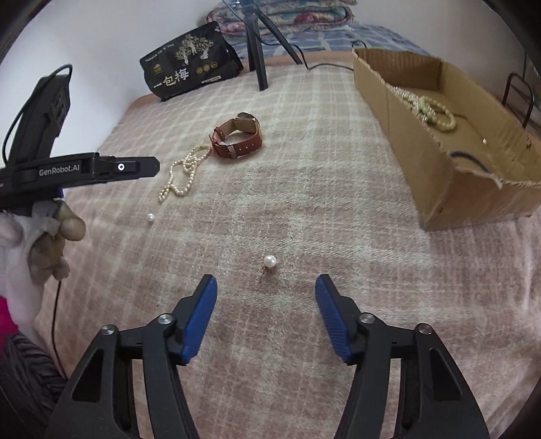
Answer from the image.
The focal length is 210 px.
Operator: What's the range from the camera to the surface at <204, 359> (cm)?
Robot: 11.7 centimeters
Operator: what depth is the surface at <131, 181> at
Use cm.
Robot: 25.1 centimeters
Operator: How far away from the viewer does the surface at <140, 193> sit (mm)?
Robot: 228 millimeters
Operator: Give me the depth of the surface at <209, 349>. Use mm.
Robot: 121 millimeters
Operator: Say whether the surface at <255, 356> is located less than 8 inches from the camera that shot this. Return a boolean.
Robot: true
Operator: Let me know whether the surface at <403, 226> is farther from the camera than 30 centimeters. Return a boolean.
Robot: false
